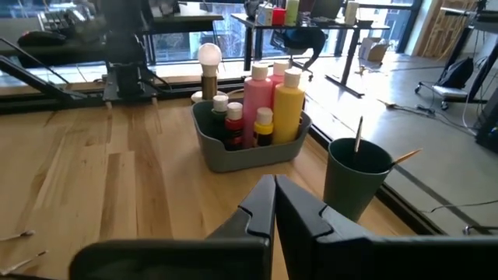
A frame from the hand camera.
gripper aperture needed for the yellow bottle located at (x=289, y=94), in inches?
Something like 1.8 inches.
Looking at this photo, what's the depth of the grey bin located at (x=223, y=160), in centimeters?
Somewhere near 41.8 centimeters.
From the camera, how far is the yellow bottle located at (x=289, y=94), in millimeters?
About 411 millimeters from the camera.
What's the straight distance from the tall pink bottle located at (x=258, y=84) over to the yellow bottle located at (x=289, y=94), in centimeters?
My estimate is 5.8 centimeters.
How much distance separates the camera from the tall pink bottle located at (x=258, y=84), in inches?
The depth is 17.0 inches.
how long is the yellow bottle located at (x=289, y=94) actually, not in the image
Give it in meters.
It measures roughly 0.129 meters.
